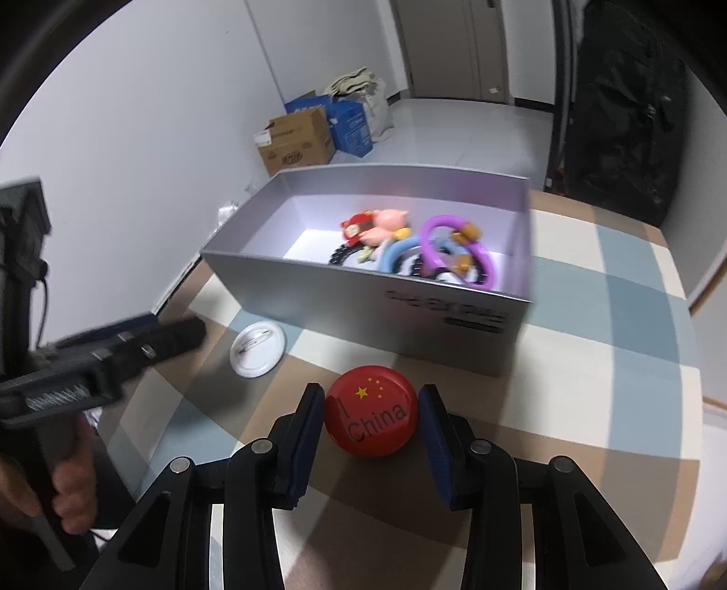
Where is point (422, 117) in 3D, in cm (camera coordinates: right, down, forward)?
(37.9, -120.1, 161.8)

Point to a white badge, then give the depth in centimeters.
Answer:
(257,349), 17.5 centimeters

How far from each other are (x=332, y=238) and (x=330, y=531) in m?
0.20

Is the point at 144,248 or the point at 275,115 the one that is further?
the point at 275,115

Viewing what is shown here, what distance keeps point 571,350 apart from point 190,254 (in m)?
1.13

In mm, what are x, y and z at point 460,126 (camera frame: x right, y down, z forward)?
(561, -1017, 1419)

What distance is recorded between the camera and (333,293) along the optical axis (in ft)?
0.43

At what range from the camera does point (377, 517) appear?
0.10 meters

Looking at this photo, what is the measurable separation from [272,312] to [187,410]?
0.305ft

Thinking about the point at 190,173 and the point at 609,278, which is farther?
the point at 190,173

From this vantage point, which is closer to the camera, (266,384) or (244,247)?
(266,384)

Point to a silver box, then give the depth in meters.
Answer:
(365, 293), 0.121 meters

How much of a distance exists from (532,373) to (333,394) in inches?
4.05

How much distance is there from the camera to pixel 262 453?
7.0 centimetres

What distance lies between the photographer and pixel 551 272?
16.5 cm

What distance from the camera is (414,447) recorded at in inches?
4.70

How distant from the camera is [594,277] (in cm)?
15.2

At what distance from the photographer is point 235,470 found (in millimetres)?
61

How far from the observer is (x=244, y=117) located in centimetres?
93.2
